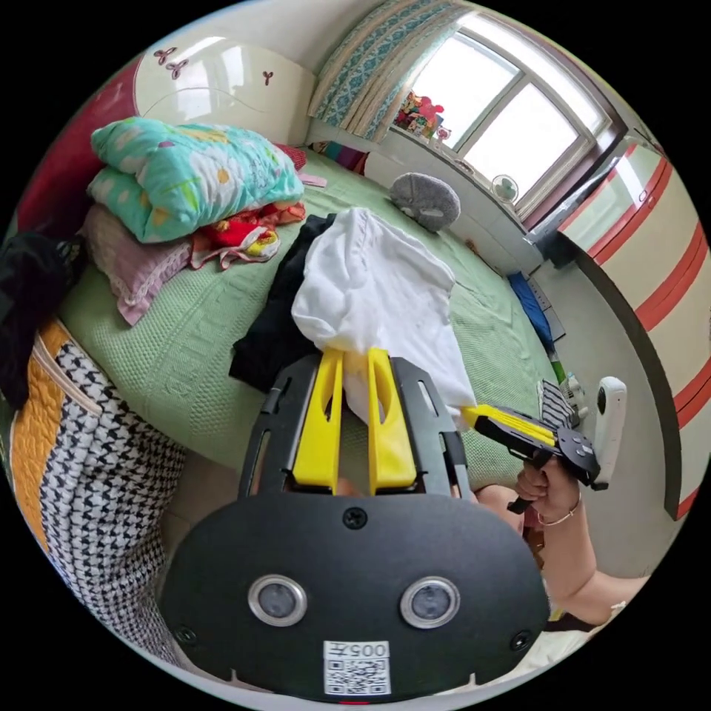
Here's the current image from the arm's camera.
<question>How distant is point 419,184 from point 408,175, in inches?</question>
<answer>~4.3 inches</answer>
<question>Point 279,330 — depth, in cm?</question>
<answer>~24.9 centimetres</answer>
